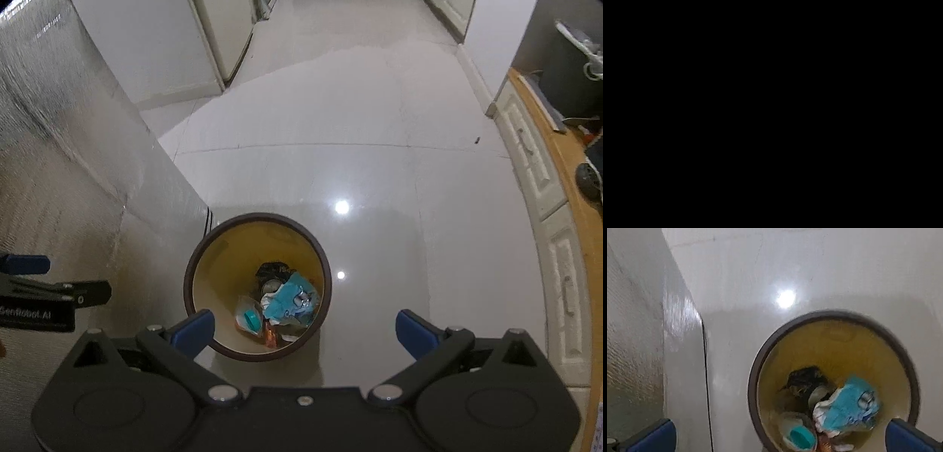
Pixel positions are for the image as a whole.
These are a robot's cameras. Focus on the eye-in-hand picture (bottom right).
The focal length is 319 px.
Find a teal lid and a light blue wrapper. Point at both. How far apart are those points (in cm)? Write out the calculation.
Teal lid: pixel (798, 436), depth ≈ 56.8 cm
Light blue wrapper: pixel (849, 405), depth ≈ 53.5 cm
Offset across the image ≈ 10.8 cm
Depth offset = 56.8 - 53.5 = 3.3 cm
Total distance = √(offset across the image² + depth offset²) = √(10.8² + 3.3²) = 11.3 cm
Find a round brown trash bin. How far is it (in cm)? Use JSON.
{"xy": [904, 360], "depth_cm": 45.2}
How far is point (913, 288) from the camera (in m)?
0.796
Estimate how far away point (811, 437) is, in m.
0.565
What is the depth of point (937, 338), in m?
0.750
